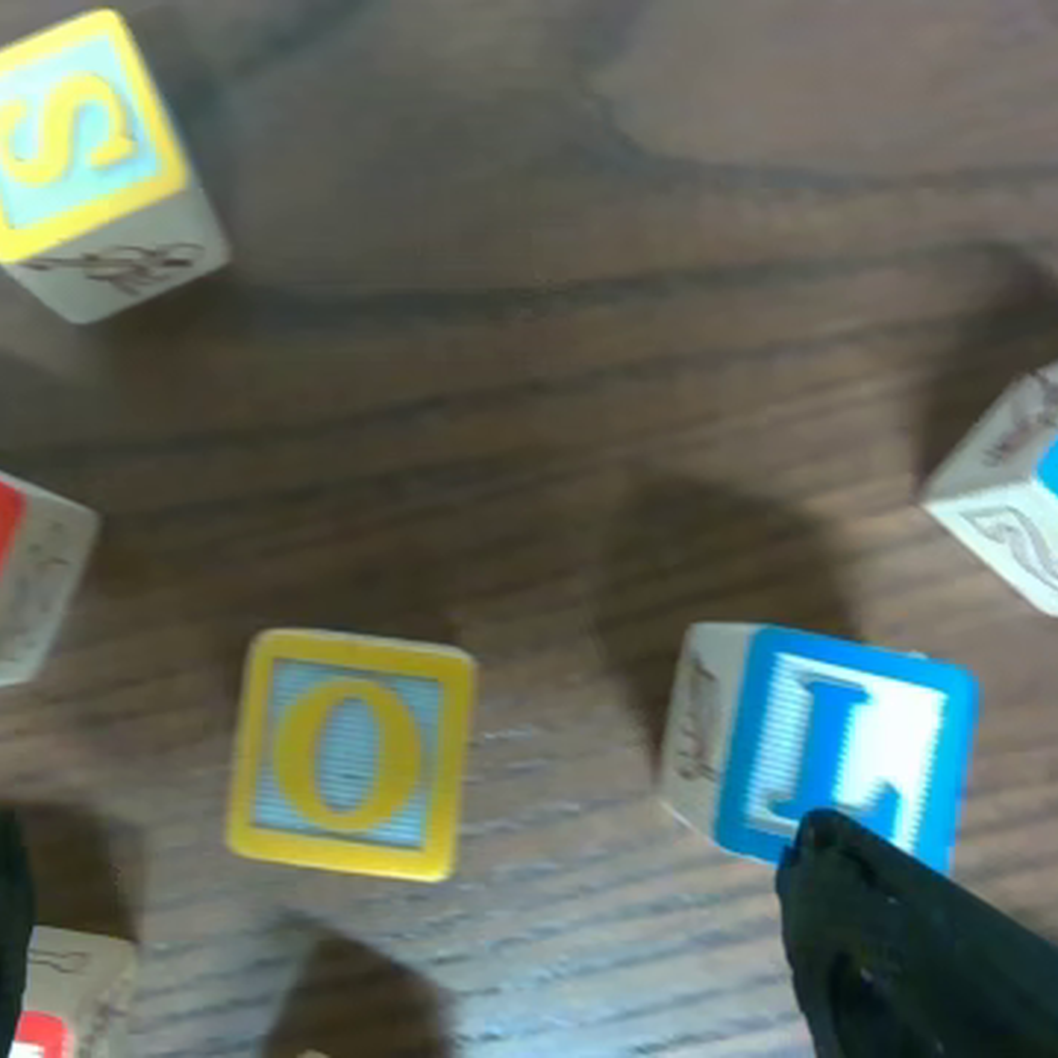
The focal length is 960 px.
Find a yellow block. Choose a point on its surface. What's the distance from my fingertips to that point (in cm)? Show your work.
Where the fingertips would meet: at (387, 868), depth ≈ 9.5 cm
Yellow block: at (354, 703), depth ≈ 12.5 cm
Ahead = object depth - fingertip depth = 12.5 - 9.5 = 3.0 cm
Right of the fingertips ≈ -0.5 cm
Down from the fingertips ≈ -1.1 cm
Total distance = sqrt(ahead^2 + right^2 + down^2) = sqrt(3.0^2 + (-0.5)^2 + (-1.1)^2) = 3.2 cm
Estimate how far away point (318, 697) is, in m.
0.12
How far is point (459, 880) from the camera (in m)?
0.15
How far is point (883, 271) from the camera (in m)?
0.16
